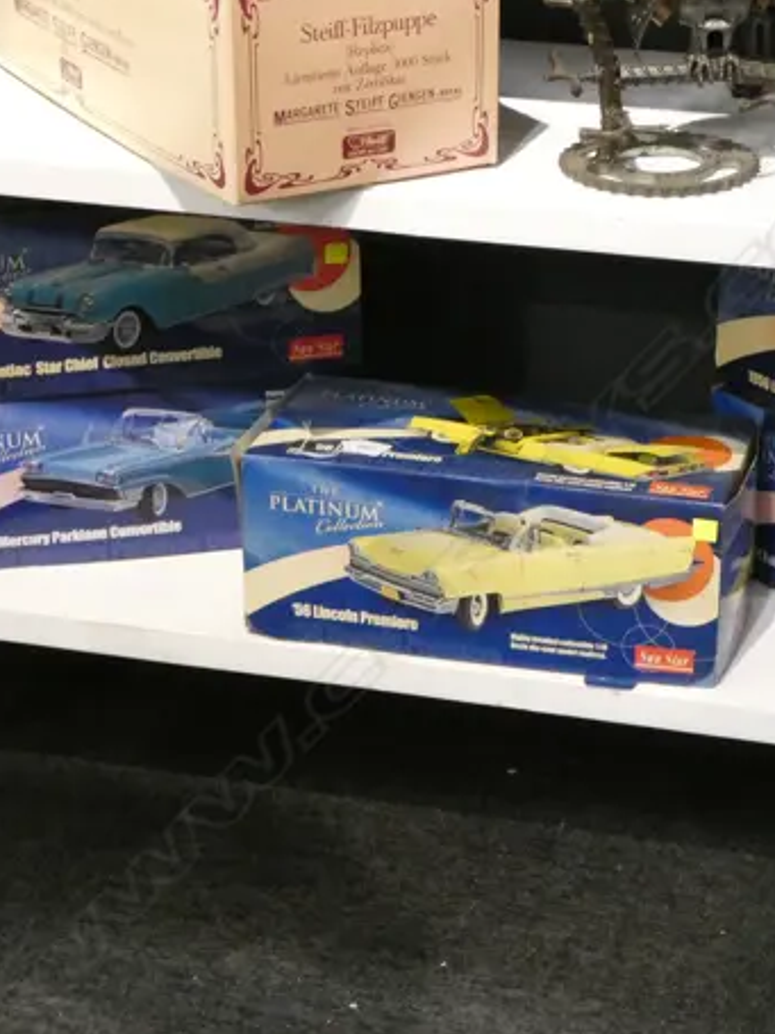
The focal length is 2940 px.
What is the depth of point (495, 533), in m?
2.19
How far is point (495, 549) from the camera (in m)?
2.19
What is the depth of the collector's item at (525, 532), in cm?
226.0
